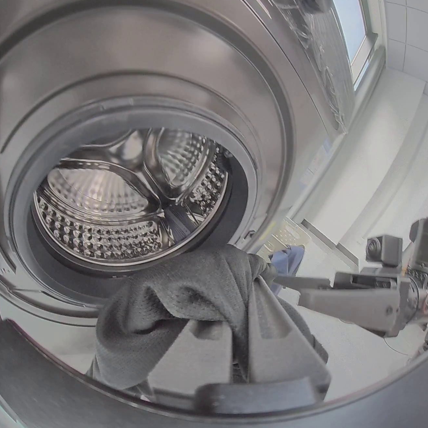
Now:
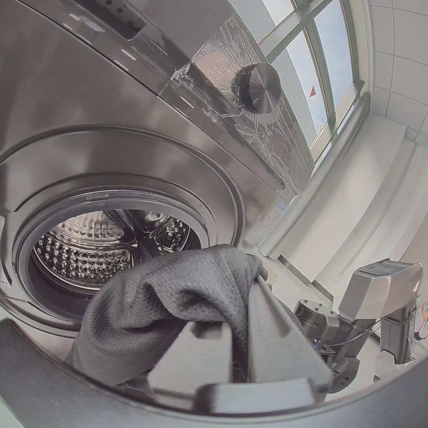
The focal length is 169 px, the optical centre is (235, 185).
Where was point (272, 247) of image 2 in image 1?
[295, 210]
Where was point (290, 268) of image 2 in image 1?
[313, 232]
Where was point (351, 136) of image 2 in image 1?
[369, 92]
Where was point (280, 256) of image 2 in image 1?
[304, 220]
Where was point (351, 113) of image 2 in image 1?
[367, 67]
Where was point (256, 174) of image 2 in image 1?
[309, 94]
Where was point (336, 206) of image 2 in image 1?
[358, 166]
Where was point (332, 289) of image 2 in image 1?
[356, 252]
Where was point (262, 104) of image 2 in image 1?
[319, 0]
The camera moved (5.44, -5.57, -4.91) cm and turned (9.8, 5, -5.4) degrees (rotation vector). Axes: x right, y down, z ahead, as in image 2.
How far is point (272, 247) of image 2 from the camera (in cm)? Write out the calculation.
Match in image 1: (295, 210)
Lens distortion: small
Without the rotation = (295, 210) rotated by (-9.8, -5, 5.4) degrees = (277, 245)
Disparity in x = 277 - 272 = 5 px, too small to triangulate
Depth by eye ≈ 205.9 cm
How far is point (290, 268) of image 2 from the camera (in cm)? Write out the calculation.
Match in image 1: (313, 232)
Lens distortion: too large to triangulate
Depth by eye ≈ 221.4 cm
